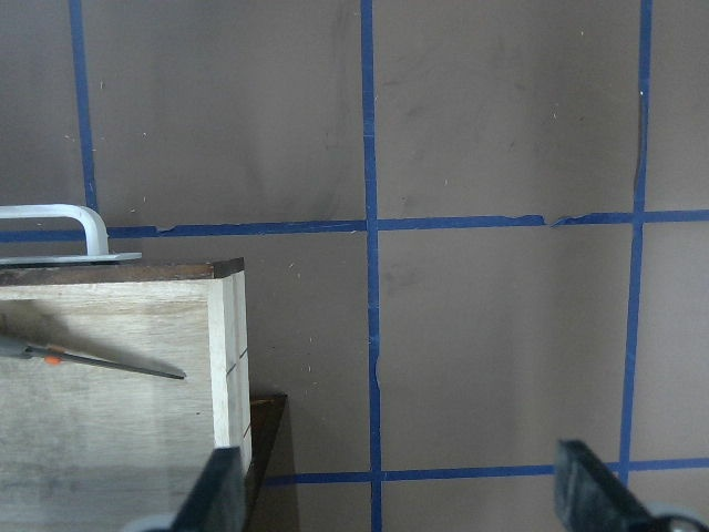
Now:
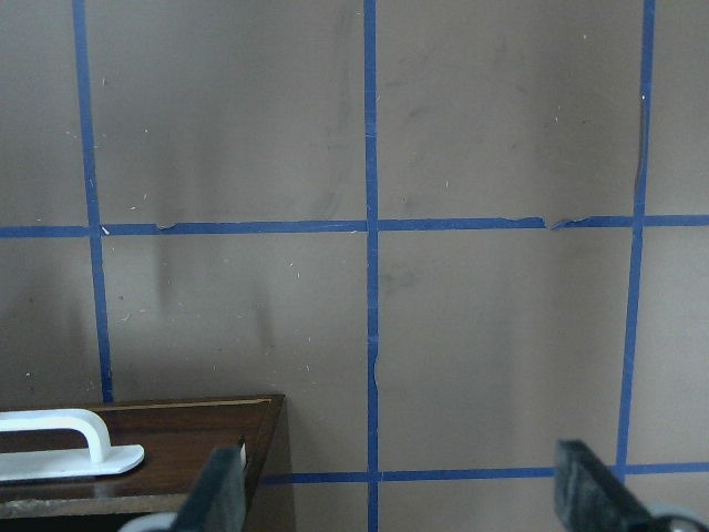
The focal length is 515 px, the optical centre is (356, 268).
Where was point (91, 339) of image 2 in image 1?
hidden
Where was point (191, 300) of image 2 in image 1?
hidden
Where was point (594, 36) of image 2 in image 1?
[590, 32]
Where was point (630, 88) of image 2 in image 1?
[628, 84]
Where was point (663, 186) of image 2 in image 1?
[662, 183]
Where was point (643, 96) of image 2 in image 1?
[641, 92]
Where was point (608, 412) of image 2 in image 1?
[611, 410]
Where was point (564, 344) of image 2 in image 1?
[565, 343]
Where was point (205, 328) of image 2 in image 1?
hidden
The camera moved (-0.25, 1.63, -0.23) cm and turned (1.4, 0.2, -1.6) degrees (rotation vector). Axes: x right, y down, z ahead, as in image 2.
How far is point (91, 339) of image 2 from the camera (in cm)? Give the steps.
Match in image 1: hidden, so can't triangulate
Depth ≈ 46.3 cm
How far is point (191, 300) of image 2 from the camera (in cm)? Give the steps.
Match in image 1: hidden, so can't triangulate
Depth ≈ 45.9 cm
